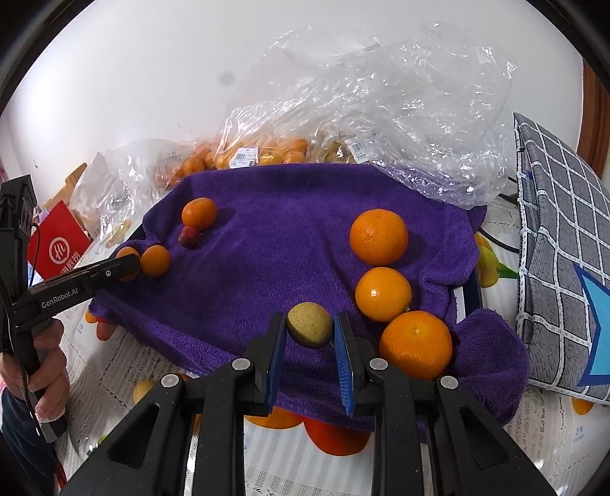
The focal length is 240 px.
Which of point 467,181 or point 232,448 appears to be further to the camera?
point 467,181

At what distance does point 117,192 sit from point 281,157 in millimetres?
309

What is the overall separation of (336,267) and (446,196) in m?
0.111

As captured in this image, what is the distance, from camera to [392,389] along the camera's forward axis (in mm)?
63

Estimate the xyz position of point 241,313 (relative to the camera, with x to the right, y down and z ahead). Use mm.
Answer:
(-50, 39, 164)

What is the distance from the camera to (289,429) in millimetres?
109

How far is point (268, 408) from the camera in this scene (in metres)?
0.065

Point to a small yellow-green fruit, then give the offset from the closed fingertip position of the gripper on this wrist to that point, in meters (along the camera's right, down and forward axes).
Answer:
(309, 324), offset (-0.001, -0.005, -0.018)

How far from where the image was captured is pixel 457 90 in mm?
143

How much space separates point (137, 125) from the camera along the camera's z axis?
0.432 m

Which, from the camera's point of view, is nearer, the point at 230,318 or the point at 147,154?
the point at 230,318

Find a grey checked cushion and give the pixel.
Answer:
(557, 248)

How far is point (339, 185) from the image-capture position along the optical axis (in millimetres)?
232

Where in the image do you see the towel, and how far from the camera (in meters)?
[286,248], 0.202 meters

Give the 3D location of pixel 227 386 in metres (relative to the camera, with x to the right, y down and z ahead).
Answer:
(-0.026, 0.040, 0.064)

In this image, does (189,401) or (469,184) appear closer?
(189,401)

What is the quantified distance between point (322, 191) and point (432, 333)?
0.604 ft

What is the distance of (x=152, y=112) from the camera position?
39.9 centimetres

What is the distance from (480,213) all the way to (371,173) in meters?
0.113

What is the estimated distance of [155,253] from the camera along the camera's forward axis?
0.634ft
